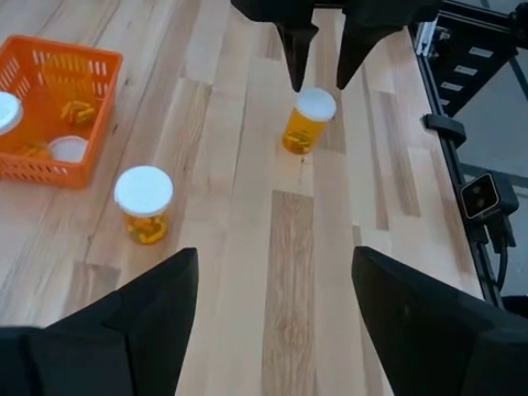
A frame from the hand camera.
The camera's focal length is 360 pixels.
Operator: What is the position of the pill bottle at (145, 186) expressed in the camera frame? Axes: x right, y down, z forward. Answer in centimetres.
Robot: (-8.1, -1.2, 28.4)
